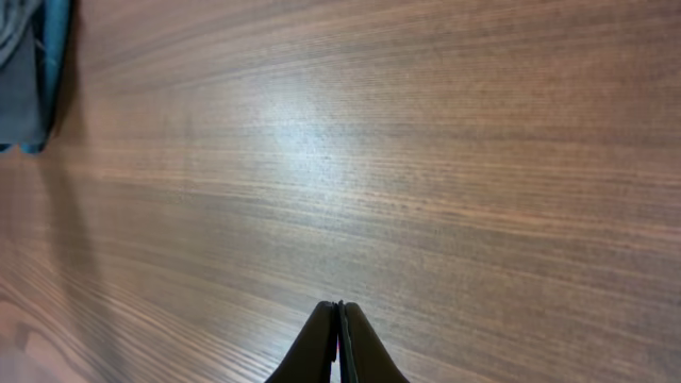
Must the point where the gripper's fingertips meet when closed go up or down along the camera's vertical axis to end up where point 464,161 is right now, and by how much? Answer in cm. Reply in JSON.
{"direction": "up", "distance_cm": 5.2}

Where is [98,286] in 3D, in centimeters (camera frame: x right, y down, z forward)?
(-28.0, 11.3, 40.1)

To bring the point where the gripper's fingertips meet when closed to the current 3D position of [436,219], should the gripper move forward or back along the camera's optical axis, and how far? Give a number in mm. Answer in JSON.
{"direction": "forward", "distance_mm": 116}

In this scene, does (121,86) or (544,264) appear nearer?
(544,264)

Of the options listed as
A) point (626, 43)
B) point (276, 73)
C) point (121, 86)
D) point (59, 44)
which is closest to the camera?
point (626, 43)

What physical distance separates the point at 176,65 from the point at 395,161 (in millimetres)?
259

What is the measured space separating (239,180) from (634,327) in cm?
27.0

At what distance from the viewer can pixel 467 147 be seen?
0.204m

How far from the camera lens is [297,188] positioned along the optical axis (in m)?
0.264

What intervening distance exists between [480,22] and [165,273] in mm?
341

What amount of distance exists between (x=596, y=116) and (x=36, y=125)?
0.626 m

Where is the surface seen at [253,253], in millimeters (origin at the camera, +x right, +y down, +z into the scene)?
(-68, 52, 283)

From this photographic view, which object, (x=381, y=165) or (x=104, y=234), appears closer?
(x=381, y=165)

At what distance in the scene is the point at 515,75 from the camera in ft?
0.633

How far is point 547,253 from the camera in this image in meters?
0.181

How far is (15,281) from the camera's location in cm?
51.7

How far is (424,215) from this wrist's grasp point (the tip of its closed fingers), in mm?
133

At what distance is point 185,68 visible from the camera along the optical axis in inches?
13.39

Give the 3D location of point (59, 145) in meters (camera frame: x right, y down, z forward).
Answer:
(-0.382, -0.062, 0.469)

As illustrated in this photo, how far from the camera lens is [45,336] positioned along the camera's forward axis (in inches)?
18.14

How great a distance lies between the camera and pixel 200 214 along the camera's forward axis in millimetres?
317

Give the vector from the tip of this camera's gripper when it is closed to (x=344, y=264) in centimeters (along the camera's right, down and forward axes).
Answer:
(0.5, 1.7, 14.6)

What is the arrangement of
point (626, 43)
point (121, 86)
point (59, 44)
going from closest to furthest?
point (626, 43), point (121, 86), point (59, 44)

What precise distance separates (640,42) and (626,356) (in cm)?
15.2

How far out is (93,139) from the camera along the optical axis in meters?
0.424

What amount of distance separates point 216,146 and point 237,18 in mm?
116

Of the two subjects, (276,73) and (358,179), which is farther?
(276,73)
